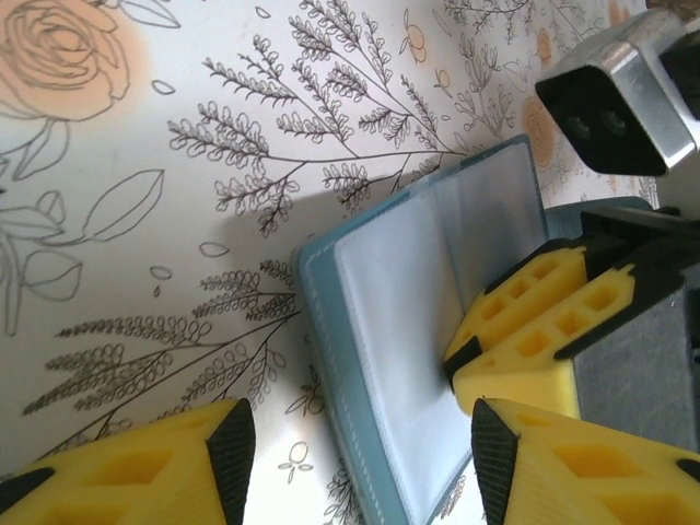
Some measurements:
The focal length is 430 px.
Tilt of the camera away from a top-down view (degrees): 43
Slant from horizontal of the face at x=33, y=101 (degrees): 0
